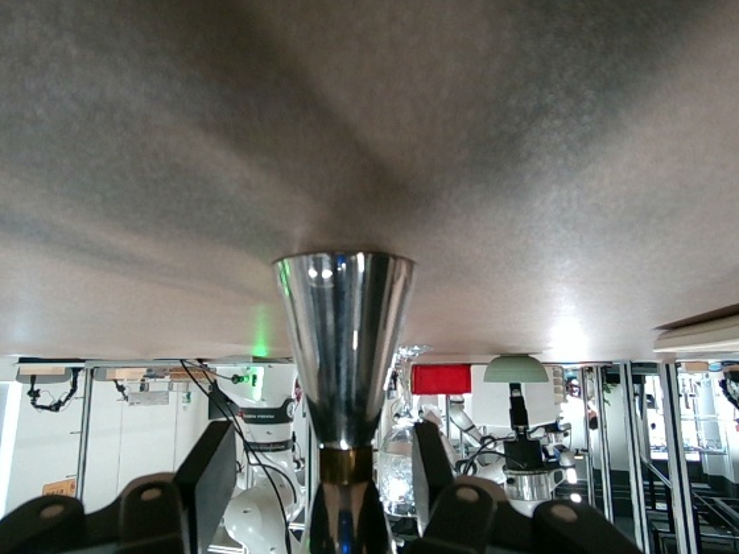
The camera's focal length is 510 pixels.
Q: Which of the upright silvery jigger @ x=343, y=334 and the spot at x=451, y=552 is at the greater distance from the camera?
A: Looks like the upright silvery jigger @ x=343, y=334.
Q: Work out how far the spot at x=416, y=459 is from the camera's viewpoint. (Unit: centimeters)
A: 14.6 cm or so.
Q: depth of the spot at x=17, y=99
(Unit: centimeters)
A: About 5.3 cm from the camera.
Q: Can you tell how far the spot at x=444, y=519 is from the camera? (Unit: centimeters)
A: Somewhere near 10.5 cm.
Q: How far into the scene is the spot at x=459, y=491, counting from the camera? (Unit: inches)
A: Estimated at 4.5 in.
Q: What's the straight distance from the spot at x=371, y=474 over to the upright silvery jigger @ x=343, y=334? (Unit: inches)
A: approx 1.5 in
